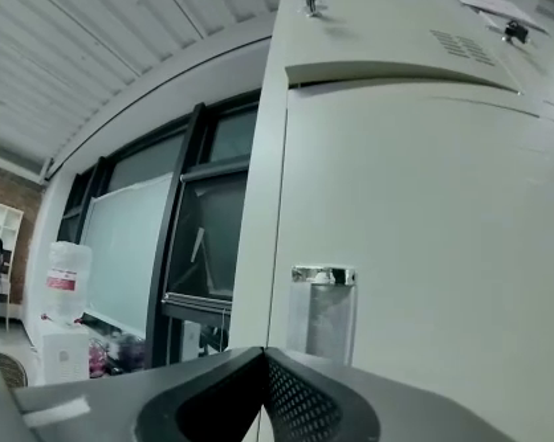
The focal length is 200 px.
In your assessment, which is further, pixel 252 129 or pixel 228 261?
pixel 252 129

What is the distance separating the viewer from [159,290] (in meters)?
0.996

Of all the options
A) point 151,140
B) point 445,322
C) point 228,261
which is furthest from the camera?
point 151,140

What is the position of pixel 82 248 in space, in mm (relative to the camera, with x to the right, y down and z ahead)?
(-2145, 209, 1669)

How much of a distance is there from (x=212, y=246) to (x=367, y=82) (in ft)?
3.669

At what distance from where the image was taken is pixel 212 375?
0.066 m

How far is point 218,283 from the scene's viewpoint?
1048 mm

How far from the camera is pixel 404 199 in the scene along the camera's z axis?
123 mm

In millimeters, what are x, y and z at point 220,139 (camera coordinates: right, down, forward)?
(-433, -649, 1528)

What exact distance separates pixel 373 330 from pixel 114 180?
106.54 inches

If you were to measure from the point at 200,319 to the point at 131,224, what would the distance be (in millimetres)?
1125

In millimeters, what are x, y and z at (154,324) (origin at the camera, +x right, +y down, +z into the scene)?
(-698, 567, 917)

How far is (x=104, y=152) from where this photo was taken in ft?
6.445

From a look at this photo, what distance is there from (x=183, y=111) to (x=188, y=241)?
1.168 meters

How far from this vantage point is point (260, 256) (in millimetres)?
140

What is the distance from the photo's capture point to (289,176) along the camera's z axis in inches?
6.08

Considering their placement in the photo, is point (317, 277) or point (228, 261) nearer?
point (317, 277)

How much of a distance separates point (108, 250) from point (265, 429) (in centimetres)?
210.0

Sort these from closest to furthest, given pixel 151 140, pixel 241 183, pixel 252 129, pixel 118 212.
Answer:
pixel 241 183 → pixel 252 129 → pixel 118 212 → pixel 151 140

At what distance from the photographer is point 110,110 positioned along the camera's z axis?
5.267ft

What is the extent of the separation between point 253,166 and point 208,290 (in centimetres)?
106.8

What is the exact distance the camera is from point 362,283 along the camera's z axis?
0.122 metres

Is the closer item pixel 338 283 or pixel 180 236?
pixel 338 283
